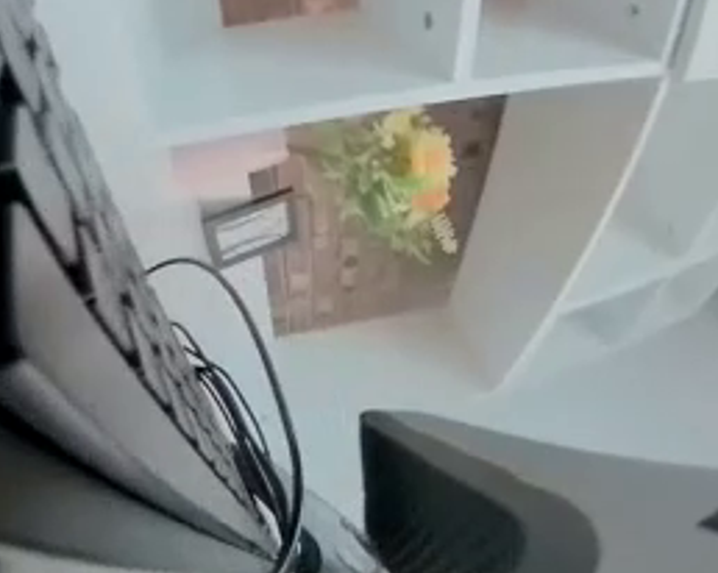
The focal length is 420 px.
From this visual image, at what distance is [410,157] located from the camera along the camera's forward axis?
36.8 cm

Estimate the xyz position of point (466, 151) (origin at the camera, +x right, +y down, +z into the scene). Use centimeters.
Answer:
(21.0, -24.8, 78.5)

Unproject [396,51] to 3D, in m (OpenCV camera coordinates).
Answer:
(0.040, -0.195, 0.326)

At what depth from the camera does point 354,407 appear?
873 millimetres

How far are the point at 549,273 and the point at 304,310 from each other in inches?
22.73

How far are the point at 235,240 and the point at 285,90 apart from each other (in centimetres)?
37.7

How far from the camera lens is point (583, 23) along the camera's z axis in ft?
1.31

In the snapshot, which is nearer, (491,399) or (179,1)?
(179,1)

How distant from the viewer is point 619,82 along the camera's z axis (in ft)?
1.39

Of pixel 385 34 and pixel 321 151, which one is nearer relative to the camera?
pixel 385 34

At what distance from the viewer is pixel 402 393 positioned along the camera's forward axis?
2.939 feet

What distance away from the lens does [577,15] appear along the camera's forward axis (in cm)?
41.3

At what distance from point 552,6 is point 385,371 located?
2.369ft

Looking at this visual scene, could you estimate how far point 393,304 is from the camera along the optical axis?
1.14 m

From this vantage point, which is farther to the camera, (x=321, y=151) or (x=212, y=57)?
(x=321, y=151)

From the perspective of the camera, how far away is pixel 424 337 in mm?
971

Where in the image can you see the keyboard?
(54,282)

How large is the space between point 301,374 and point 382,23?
0.71 m
